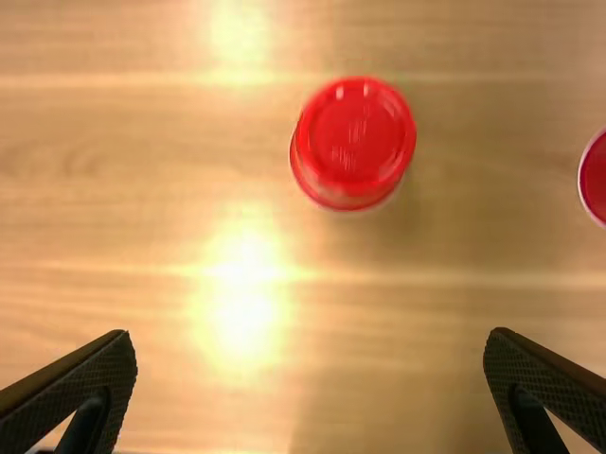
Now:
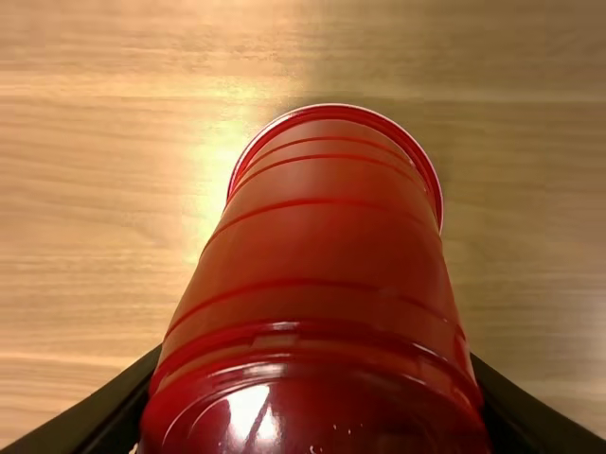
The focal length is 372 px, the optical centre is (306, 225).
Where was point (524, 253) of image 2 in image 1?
[478, 173]
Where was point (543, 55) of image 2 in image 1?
[468, 56]
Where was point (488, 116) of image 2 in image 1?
[443, 89]
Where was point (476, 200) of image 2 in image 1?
[444, 139]
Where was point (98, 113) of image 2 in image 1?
[219, 92]
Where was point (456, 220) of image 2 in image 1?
[433, 153]
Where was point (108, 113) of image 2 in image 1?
[224, 92]
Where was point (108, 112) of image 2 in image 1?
[225, 91]
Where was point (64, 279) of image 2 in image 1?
[176, 204]
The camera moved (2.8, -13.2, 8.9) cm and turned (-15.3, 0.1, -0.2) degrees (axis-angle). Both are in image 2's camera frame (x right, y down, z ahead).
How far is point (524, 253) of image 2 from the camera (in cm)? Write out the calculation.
Same point in image 1: (478, 173)
Lens distortion: small
Corrected for the turn = (478, 173) rotated by (15.3, -0.1, 0.2) degrees = (491, 66)
Shift in y = 66 − 253 = -187 px
Pixels from centre = 66 − 225 = -159 px
Depth = (focal length × move down − pixels from centre × move ahead) ÷ shift = (372 × (-13.2) − (-159) × 8.9) ÷ (-187) = (-4910.4 − (-1415.1)) ÷ (-187) = -3495.3 ÷ (-187) = 18.7 cm
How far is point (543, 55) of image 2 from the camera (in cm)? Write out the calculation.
Same point in image 1: (468, 56)
Lens distortion: small
Corrected for the turn = (468, 56) rotated by (15.3, -0.1, 0.2) degrees = (498, -83)
Shift in y = -83 − 55 = -138 px
Pixels from centre = -83 − 225 = -308 px
Depth = (focal length × move down − pixels from centre × move ahead) ÷ shift = (372 × (-13.2) − (-308) × 8.9) ÷ (-138) = (-4910.4 − (-2741.2)) ÷ (-138) = -2169.2 ÷ (-138) = 15.7 cm
